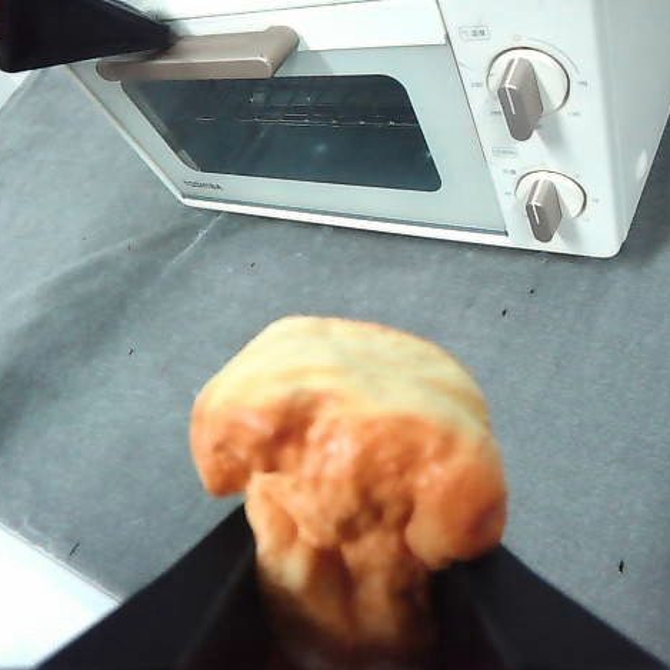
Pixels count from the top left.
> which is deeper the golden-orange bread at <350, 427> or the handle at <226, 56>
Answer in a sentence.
Given the golden-orange bread at <350, 427> and the handle at <226, 56>, the farther one from the lens is the handle.
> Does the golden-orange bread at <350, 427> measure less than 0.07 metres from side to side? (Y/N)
Y
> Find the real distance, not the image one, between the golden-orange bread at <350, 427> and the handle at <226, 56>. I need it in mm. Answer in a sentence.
The handle at <226, 56> lies at a distance from the golden-orange bread at <350, 427> of about 294 millimetres.
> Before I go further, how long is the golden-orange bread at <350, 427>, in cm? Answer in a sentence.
From one end to the other, the golden-orange bread at <350, 427> is roughly 5.1 centimetres.
